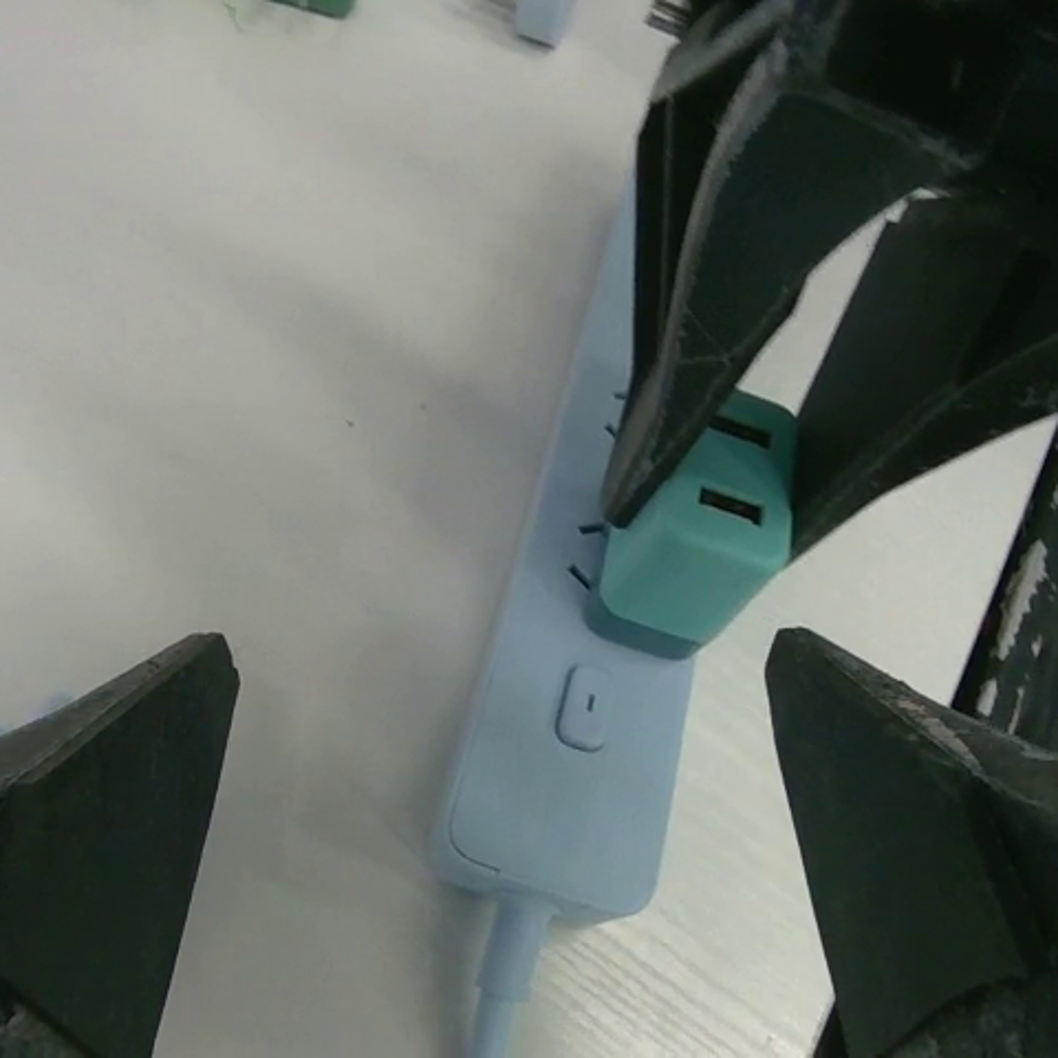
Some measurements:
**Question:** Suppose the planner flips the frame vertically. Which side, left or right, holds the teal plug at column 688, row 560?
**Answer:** right

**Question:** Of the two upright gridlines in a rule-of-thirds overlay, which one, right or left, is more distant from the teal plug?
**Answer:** left

